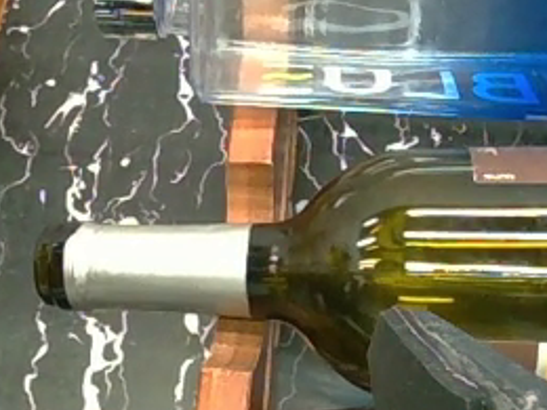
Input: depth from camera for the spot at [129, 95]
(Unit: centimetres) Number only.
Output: 63.4
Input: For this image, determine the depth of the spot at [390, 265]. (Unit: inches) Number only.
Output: 10.0
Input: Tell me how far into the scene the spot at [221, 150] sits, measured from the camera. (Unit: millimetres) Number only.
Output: 615
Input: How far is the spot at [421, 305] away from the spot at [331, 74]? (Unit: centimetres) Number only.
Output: 8.5
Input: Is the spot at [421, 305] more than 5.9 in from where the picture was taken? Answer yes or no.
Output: yes
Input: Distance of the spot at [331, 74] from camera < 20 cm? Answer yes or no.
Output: no
